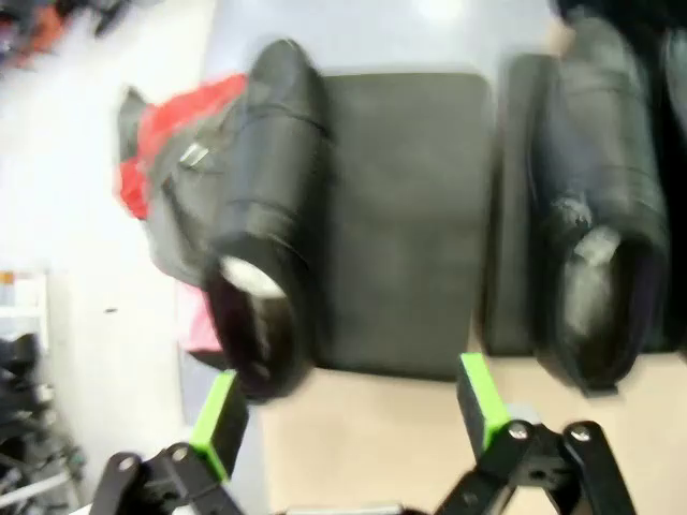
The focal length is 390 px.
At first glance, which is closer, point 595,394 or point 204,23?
point 595,394

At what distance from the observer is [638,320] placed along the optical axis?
0.180 metres

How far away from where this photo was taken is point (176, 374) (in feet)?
4.911

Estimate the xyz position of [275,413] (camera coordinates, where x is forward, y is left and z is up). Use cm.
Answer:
(40.8, 8.0, -16.7)

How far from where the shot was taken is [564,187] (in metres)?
0.206

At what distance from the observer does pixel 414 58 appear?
1.268m

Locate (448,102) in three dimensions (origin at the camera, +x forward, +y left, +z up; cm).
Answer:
(26.2, -7.4, 11.8)

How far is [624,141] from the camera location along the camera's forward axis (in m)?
0.184

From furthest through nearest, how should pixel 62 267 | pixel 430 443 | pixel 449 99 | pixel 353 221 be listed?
pixel 62 267, pixel 430 443, pixel 353 221, pixel 449 99

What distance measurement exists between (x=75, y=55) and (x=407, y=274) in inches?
116.23

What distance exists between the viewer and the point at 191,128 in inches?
21.00

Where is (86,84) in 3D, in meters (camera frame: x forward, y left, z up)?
(1.866, 1.633, 1.126)

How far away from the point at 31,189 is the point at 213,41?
1.578m

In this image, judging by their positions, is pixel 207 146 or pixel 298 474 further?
pixel 207 146

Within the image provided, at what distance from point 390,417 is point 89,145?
2.202m

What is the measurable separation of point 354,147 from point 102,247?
1.846 meters

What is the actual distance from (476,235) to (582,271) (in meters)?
0.096

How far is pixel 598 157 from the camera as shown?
0.620 ft

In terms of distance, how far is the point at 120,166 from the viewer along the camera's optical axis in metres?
0.697

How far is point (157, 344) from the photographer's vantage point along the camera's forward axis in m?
1.534

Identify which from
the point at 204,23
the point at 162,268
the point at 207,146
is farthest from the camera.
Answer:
the point at 204,23

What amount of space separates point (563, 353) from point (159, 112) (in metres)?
0.682

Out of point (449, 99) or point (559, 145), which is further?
point (449, 99)
